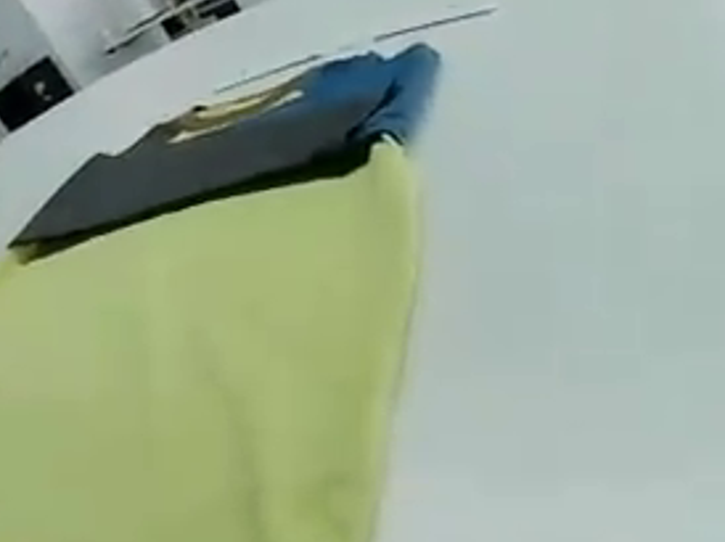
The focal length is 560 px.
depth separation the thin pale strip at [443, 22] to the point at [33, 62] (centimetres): 191.5
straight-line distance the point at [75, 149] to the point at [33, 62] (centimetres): 235.0
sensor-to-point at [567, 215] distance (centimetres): 20.5
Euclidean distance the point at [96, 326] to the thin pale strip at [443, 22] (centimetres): 39.1
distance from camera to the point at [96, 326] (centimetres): 25.7
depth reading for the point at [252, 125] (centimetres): 39.3
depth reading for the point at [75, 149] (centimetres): 64.5
